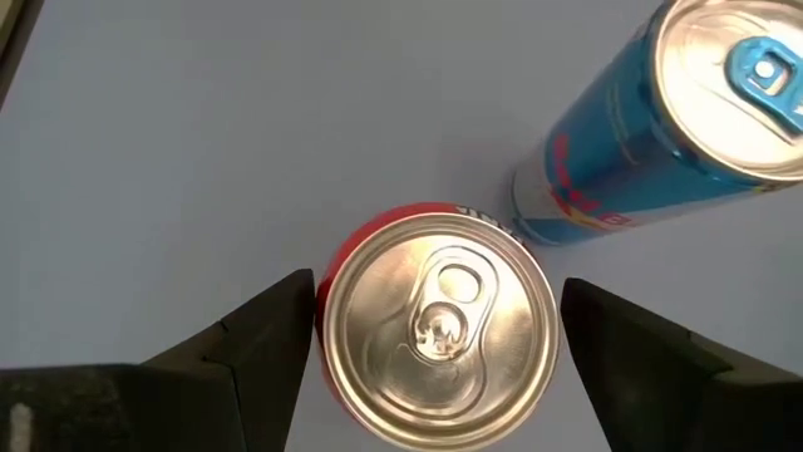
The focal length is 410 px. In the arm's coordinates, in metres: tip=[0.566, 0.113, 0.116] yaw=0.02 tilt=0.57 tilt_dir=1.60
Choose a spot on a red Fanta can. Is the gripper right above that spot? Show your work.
Red Fanta can: at (434, 323)
Spot straight below the gripper: (443, 297)
Error right in the image ≈ -0.003 m
Error up in the image ≈ -0.007 m
Image right, in the arm's axes = (cos(yaw), sin(yaw)) = (cos(0.02), sin(0.02)) = (1.000, 0.020)
Image up, in the arm's axes = (-sin(yaw), cos(yaw)) = (-0.020, 1.000)
Move = error right × image right + error up × image up = -0.003 × (1.000, 0.020) + (-0.007) × (-0.020, 1.000) = (-0.003, -0.007) m
New position = tip + move = (0.566, 0.113) + (-0.003, -0.007) = (0.563, 0.106) m
Length of the move = √((-0.003)² + (-0.007)²) = 0.008 m
Lined up (within 0.02 m)? 0.008 < 0.02, so yes
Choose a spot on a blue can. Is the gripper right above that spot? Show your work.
Blue can: at (684, 107)
Spot straight below the gripper: (443, 297)
Error right in the image ≈ 0.058 m
Error up in the image ≈ 0.044 m
Image right, in the arm's axes = (cos(yaw), sin(yaw)) = (cos(0.02), sin(0.02)) = (1.000, 0.020)
Image up, in the arm's axes = (-sin(yaw), cos(yaw)) = (-0.020, 1.000)
Move = error right × image right + error up × image up = 0.058 × (1.000, 0.020) + 0.044 × (-0.020, 1.000) = (0.057, 0.045) m
New position = tip + move = (0.566, 0.113) + (0.057, 0.045) = (0.623, 0.158) m
Length of the move = √(0.057² + 0.045²) = 0.073 m
Lined up (within 0.02 m)? 0.073 ≥ 0.02, so no
